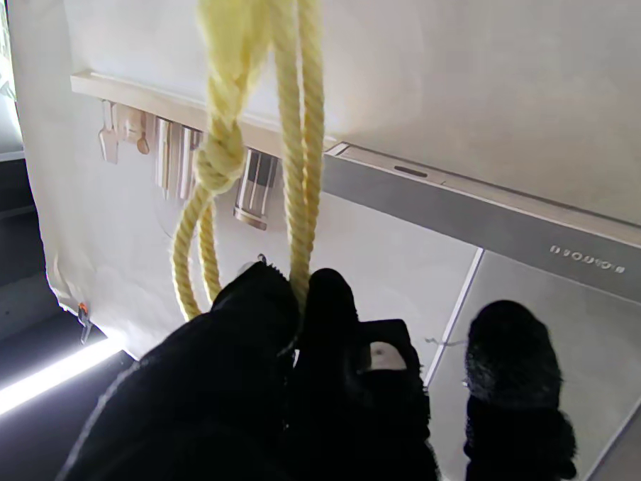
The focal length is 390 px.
- Taking 30 cm as the threshold, is point column 53, row 67 beyond it from the camera? (yes/no)
- Yes.
- If I drew a straight line from point column 53, row 67 to point column 518, row 68, how long would it be?
- Roughly 63.6 cm.
- If I'm looking through this camera, how far away is point column 450, row 205?
- Roughly 36.6 cm.
- Camera-to-point column 579, row 57 range?
- Roughly 29.8 cm.
- Check whether the distance from the camera to point column 518, row 68 is below 60 cm. (yes/no)
- Yes.
